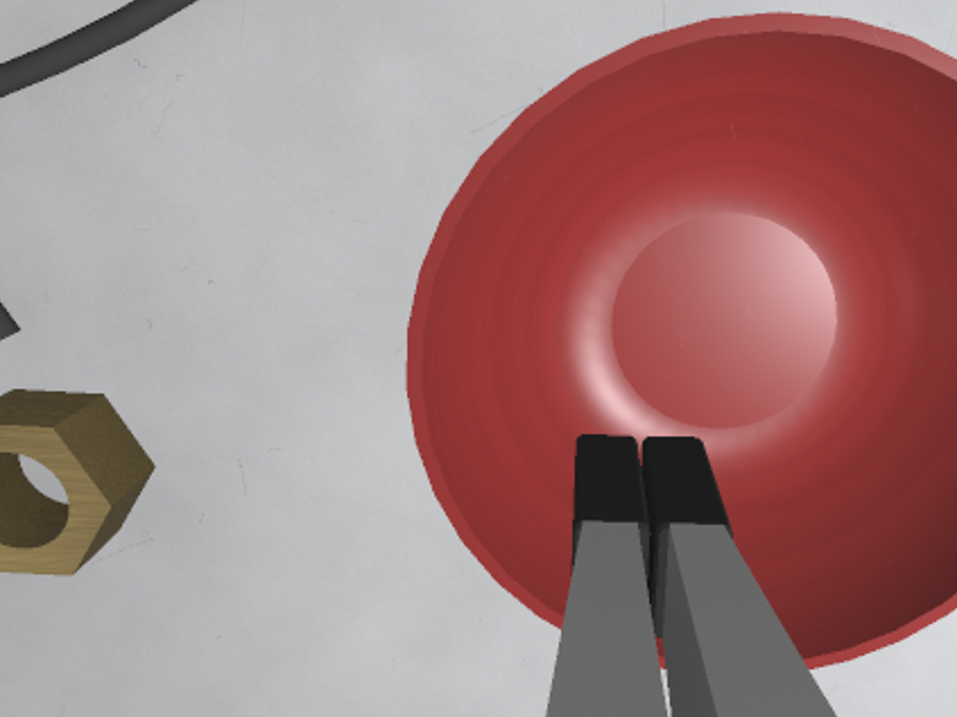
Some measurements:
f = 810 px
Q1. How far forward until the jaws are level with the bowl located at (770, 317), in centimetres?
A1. 6.2cm

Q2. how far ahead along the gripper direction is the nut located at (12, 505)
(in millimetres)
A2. 58mm

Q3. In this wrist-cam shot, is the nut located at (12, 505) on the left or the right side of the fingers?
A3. left

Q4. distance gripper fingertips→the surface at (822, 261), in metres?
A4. 0.081m

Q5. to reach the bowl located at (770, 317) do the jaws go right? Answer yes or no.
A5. yes

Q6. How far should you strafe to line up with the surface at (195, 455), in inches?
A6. left 4.3in

